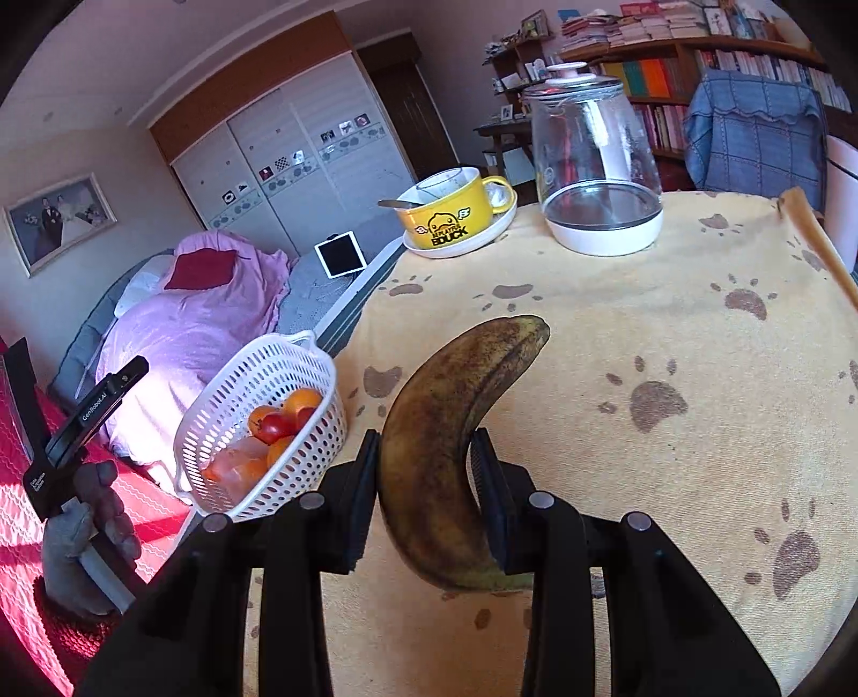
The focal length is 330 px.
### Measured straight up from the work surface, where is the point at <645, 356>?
Its height is 0mm.

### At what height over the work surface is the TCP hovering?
The drop is 90mm.

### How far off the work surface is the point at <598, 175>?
Its height is 83mm.

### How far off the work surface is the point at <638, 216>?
It's 40mm up.

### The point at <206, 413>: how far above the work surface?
Its height is 67mm.

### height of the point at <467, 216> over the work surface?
It's 43mm up.

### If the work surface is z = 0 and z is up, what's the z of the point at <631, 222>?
It's 34mm up.

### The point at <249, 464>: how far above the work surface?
Its height is 51mm.

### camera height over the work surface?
It's 196mm up.

